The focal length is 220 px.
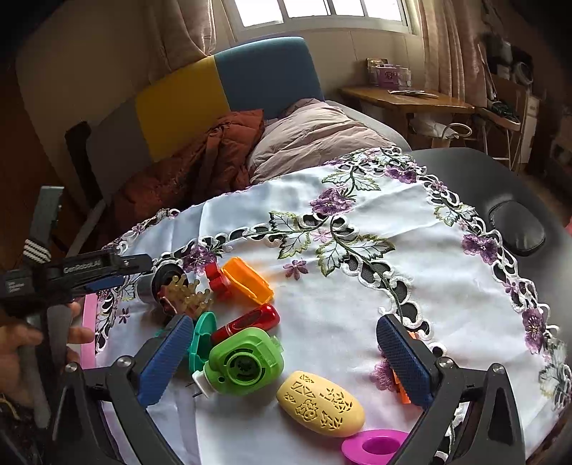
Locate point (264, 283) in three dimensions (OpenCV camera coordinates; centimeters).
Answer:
(-2.1, 3.6, 23.6)

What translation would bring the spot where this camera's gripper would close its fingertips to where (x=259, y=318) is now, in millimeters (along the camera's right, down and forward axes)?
(-25, 28, 73)

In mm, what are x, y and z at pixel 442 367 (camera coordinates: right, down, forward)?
(60, 44, 58)

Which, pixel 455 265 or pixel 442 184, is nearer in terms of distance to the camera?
pixel 455 265

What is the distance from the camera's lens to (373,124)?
51.9 cm

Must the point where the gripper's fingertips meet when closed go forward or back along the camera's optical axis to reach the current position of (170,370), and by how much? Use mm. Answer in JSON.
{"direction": "back", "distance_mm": 52}

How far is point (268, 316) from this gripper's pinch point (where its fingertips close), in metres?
0.079

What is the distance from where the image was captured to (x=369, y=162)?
0.366 meters

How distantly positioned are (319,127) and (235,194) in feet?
0.920

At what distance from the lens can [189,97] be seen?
25.08 inches

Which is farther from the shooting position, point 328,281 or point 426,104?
point 426,104

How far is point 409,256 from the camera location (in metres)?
0.225

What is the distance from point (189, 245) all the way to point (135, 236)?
0.181 m

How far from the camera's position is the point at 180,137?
717 millimetres

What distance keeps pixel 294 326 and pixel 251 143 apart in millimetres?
531

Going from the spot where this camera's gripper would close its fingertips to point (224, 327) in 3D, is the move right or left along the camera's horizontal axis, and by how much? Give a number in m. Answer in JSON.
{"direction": "left", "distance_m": 0.059}

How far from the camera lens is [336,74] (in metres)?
0.863

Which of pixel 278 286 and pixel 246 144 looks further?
pixel 246 144

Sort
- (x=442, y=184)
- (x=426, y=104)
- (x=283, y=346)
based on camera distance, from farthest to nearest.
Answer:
(x=426, y=104) → (x=442, y=184) → (x=283, y=346)

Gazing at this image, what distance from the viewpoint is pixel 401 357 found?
0.079 meters

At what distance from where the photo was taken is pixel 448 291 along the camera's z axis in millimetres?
182

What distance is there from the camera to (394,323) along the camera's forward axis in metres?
0.095

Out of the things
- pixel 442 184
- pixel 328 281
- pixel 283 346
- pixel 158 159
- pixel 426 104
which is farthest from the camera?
pixel 158 159

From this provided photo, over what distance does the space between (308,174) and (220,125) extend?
395mm

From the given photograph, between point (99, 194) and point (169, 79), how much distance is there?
66.3cm

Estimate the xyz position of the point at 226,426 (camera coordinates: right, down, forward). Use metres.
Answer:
(-0.053, 0.159, 0.147)

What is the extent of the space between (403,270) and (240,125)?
593mm
